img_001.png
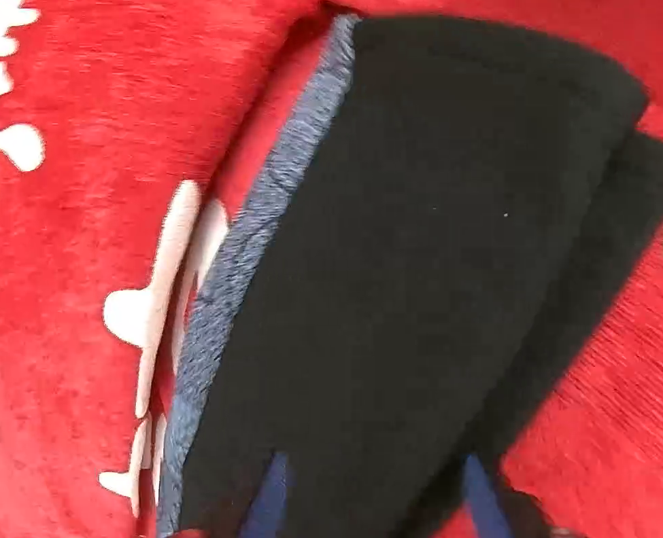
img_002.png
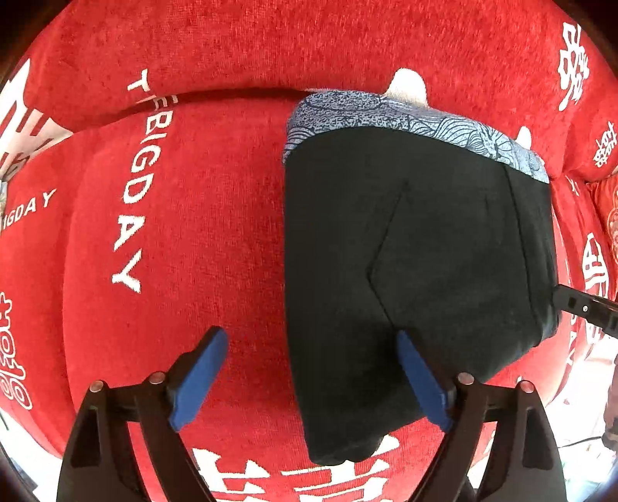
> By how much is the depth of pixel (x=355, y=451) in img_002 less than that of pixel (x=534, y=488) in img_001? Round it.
0.02m
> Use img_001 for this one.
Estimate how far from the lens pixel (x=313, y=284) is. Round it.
0.17m
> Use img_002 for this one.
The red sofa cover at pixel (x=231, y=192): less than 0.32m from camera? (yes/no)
yes
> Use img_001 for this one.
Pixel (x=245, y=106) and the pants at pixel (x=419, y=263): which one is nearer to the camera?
the pants at pixel (x=419, y=263)
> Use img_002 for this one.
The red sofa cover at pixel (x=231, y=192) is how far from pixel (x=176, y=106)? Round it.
0.14m
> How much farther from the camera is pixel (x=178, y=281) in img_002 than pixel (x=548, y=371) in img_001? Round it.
0.04m
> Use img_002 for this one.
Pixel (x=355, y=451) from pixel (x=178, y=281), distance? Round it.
0.16m
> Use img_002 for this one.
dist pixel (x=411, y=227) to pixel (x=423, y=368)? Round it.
0.07m
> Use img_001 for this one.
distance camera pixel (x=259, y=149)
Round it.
0.23m
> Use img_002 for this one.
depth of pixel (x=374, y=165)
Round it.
0.12m
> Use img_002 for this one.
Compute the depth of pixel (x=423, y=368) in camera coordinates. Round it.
0.08m
